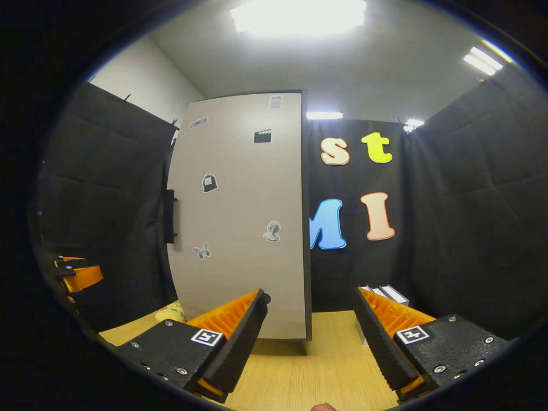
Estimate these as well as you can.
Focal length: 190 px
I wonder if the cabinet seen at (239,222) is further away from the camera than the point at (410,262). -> No
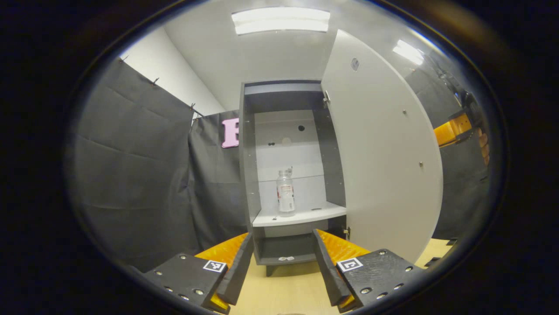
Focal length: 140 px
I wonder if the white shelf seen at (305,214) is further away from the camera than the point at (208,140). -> No
